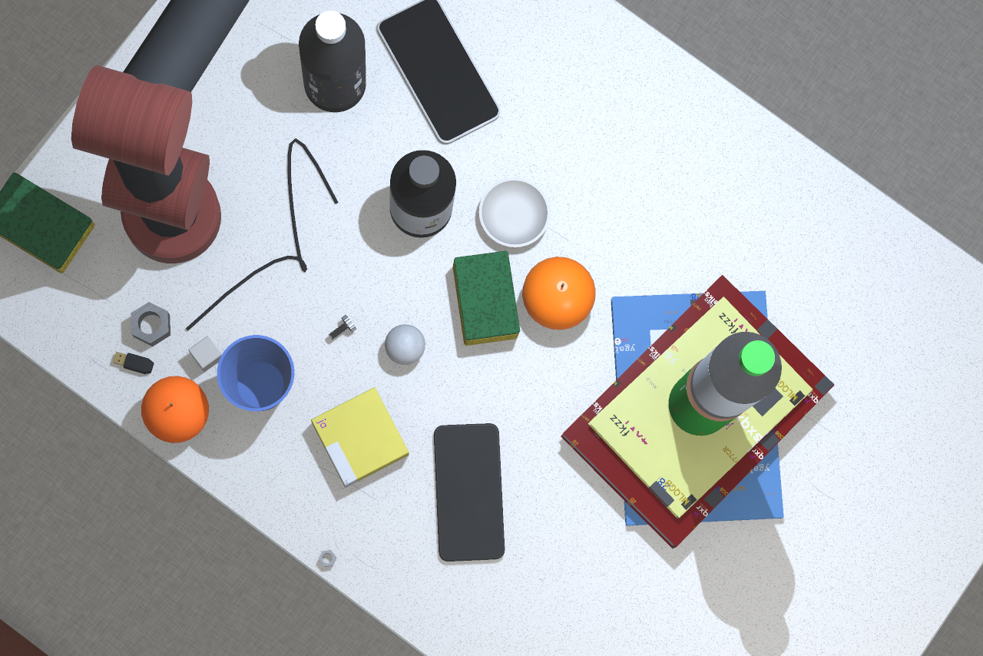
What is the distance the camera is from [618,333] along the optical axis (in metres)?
1.95

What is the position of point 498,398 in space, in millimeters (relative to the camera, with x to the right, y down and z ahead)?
(7, 75, 1939)

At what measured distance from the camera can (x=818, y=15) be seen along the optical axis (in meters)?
3.02

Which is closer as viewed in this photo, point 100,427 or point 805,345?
point 805,345

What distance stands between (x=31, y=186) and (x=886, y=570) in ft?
3.25

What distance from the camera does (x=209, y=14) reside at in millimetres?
1652

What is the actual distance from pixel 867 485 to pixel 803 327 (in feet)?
0.59

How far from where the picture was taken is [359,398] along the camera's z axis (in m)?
1.90

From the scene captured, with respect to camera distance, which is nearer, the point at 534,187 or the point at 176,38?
the point at 176,38

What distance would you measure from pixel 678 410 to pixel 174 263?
555 millimetres

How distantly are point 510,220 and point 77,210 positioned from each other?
1.505 feet

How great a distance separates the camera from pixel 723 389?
1660mm

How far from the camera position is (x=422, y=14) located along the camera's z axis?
2.00m

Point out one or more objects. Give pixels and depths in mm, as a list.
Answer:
- nut [327, 564]: 1888 mm

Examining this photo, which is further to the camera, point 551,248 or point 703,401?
point 551,248

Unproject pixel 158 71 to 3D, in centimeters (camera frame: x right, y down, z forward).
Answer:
(-29.4, -22.7, 161.4)

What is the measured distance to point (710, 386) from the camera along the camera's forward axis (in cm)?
168.9

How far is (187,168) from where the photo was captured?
177.1cm
